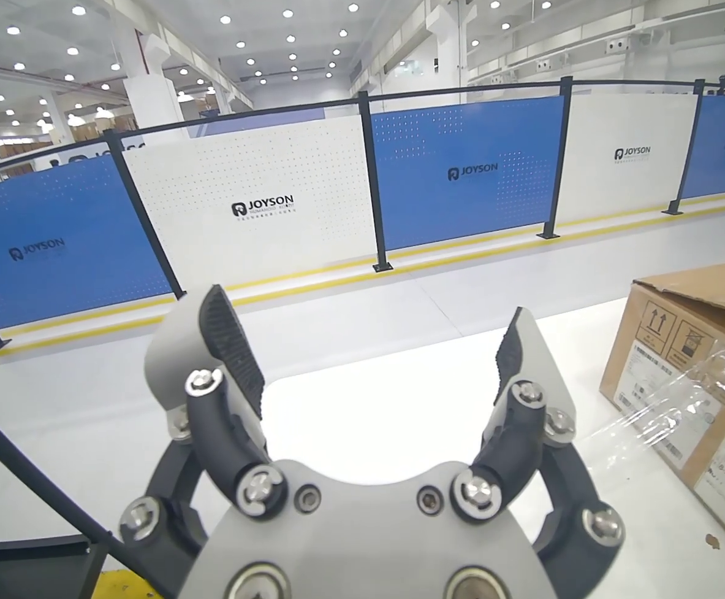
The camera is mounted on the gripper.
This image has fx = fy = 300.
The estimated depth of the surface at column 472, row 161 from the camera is 1.96 m.
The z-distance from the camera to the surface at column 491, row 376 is 0.43 m.
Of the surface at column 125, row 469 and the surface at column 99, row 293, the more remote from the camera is the surface at column 99, row 293.
